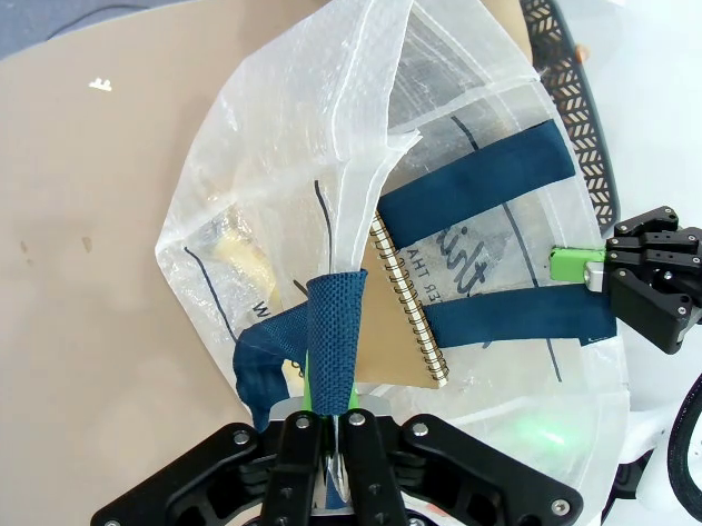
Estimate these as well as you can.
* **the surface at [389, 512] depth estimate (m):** 0.071
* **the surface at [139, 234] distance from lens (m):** 0.298
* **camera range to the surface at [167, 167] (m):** 0.309
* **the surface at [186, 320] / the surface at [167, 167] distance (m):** 0.130
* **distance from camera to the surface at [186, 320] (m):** 0.317
